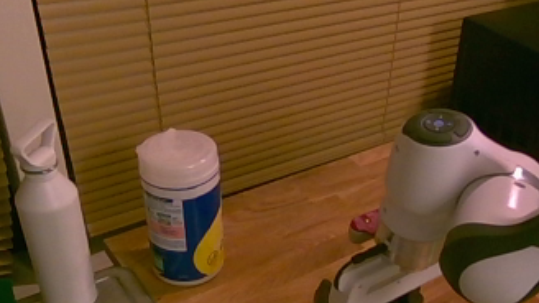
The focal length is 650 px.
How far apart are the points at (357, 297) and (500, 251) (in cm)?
21.6
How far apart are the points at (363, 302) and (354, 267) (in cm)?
5.4
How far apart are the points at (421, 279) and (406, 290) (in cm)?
2.3
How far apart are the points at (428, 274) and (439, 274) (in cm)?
2.4
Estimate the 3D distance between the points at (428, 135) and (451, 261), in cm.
12.6
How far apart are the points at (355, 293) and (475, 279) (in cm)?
18.1
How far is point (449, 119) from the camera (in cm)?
67.3
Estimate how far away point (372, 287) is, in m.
0.761
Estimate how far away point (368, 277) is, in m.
0.740
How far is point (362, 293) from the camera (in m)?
0.752
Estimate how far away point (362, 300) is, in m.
0.762
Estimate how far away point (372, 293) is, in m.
0.766
